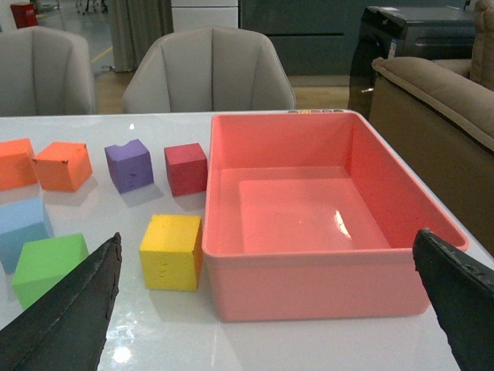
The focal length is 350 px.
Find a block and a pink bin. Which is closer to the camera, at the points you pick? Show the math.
Block: pixel (169, 249), depth: about 37.8 cm
Pink bin: pixel (317, 211), depth: about 53.2 cm
Comparison: 37.8 < 53.2
Closer: block
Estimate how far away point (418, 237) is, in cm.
9.9
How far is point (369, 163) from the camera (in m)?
0.532
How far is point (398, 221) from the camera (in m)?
0.441
